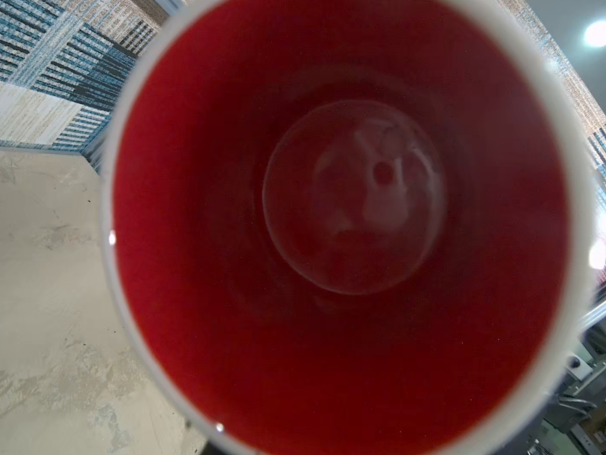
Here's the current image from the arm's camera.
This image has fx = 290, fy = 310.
[request] Between the spot at pixel (121,252) and the spot at pixel (63,71), what's closest to the camera? Reply in plain English.
[reply] Comparing the spot at pixel (121,252) with the spot at pixel (63,71), the nearer to the camera is the spot at pixel (121,252).
[request] Work out how far the spot at pixel (121,252) is from the spot at pixel (85,451). Reply in plain English.
[reply] Going straight from the spot at pixel (121,252) to the spot at pixel (85,451) covers 428 millimetres.
[request] What distance is the spot at pixel (44,18) from the camera at? Reply in plain English.
[reply] From the look of it, the spot at pixel (44,18) is 400 millimetres from the camera.
[request] Estimate the distance that separates the spot at pixel (63,71) and the spot at pixel (64,330). Reply in plain English.
[reply] Measured point to point, the spot at pixel (63,71) and the spot at pixel (64,330) are 405 millimetres apart.
[request] I'm wondering how far the spot at pixel (72,370) is from the spot at pixel (44,18). Reply in plain English.
[reply] The spot at pixel (44,18) and the spot at pixel (72,370) are 463 millimetres apart.
